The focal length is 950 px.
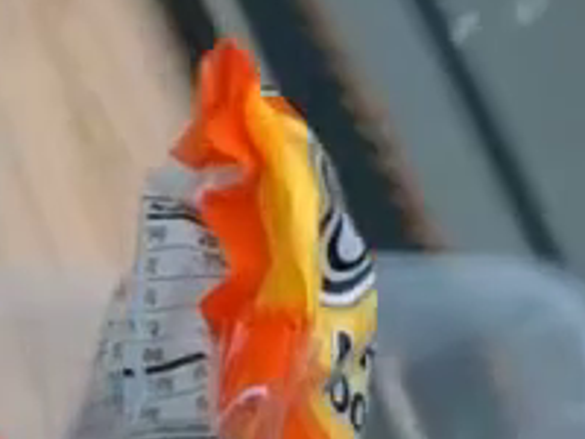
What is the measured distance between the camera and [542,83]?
6.256 feet

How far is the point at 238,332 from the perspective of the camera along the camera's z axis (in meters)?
0.116

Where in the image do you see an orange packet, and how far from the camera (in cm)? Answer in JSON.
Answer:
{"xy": [276, 294], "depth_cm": 11.6}

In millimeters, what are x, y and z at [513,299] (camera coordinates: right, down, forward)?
(75, 29, 342)

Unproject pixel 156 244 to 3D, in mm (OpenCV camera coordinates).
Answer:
(-18, 3, 124)

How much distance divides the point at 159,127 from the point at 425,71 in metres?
1.354

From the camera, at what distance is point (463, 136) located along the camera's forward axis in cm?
176.4

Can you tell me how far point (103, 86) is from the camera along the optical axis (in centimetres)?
46.7

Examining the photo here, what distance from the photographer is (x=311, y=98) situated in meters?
0.528

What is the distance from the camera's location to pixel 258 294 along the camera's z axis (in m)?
0.117

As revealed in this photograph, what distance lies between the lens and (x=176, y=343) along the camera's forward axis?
11.8 centimetres

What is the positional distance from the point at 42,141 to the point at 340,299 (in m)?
0.346

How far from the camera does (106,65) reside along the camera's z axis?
0.473m

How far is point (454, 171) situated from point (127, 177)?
132.0cm

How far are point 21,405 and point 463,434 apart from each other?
7.24 inches
